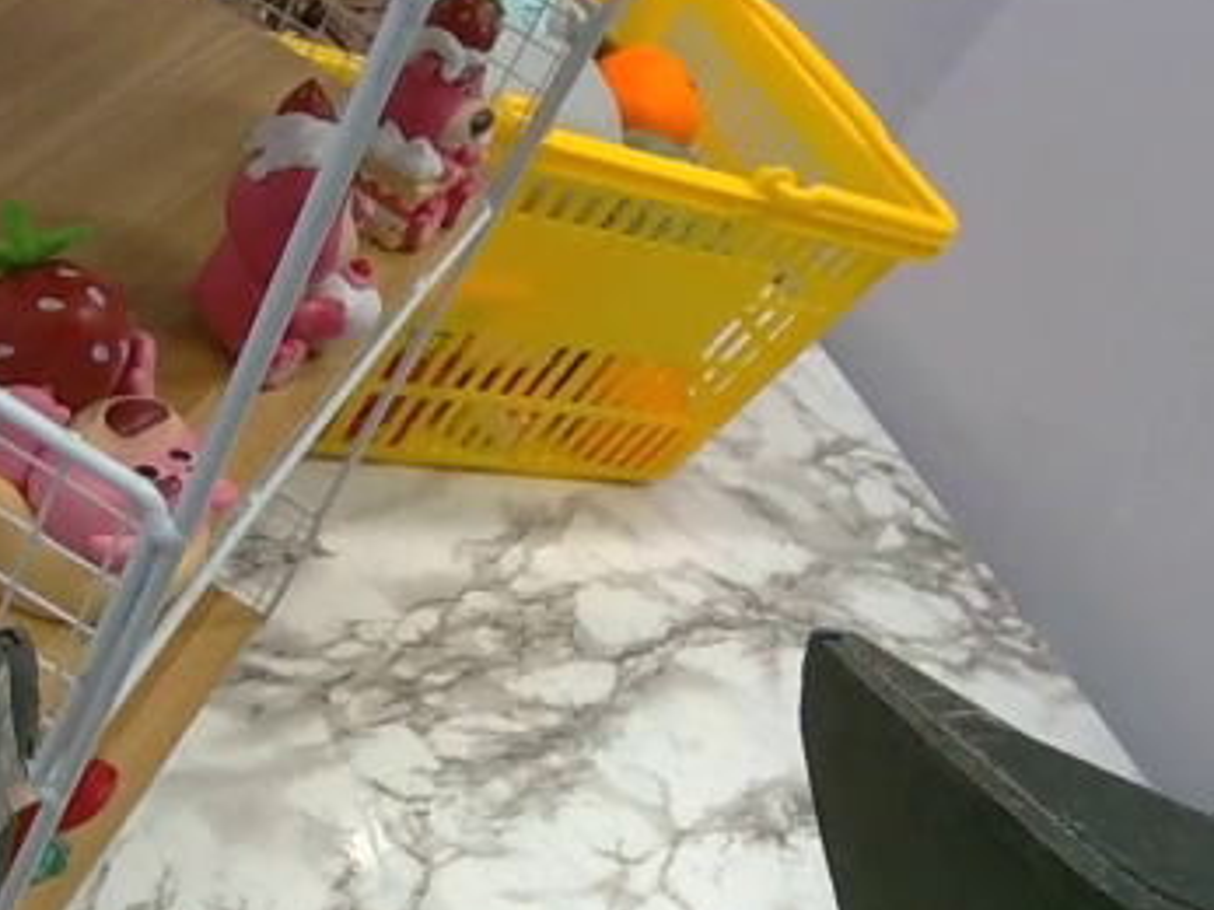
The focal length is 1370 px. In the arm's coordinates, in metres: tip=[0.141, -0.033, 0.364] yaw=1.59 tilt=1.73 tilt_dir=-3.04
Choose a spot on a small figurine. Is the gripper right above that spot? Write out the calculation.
Small figurine: at (341, 306)
Spot straight below the gripper: below the picture
Gap right in the picture ≈ 0.011 m
Gap up in the picture ≈ 0.189 m
Picture right, in the arm's axes = (cos(yaw), sin(yaw)) = (cos(1.59), sin(1.59)) = (-0.019, 1.000)
Picture up, in the arm's axes = (-sin(yaw), cos(yaw)) = (-1.000, -0.019)
Move = gap right × picture right + gap up × picture up = 0.011 × (-0.019, 1.000) + 0.189 × (-1.000, -0.019) = (-0.189, 0.007) m
Goal = tip + move = (0.141, -0.033) + (-0.189, 0.007) = (-0.048, -0.026) m
Distance to move = √((-0.189)² + 0.007²) = 0.189 m
Lined up (within 0.02 m)? 0.189 ≥ 0.02, so no
